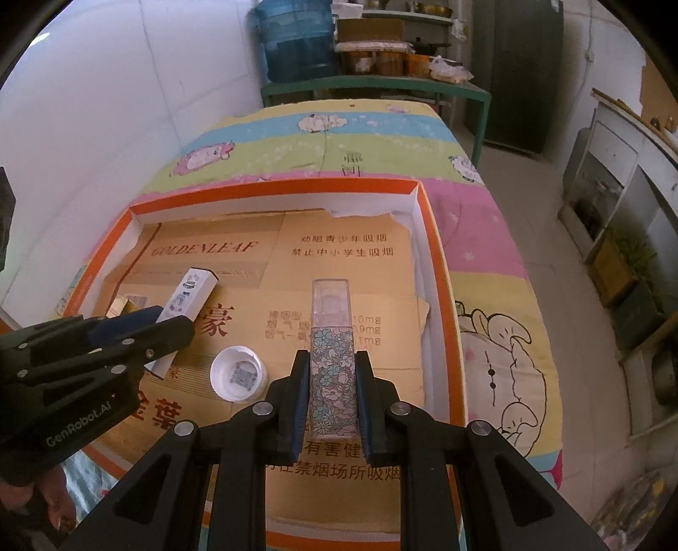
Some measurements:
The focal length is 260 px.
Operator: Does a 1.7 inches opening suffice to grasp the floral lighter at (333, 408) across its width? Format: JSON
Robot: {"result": true}
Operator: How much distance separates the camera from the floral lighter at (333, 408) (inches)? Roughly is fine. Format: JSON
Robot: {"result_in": 4}
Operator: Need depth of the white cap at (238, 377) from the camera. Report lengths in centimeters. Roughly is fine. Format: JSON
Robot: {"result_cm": 13}
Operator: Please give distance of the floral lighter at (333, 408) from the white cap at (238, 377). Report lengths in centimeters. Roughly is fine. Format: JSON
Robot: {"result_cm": 6}
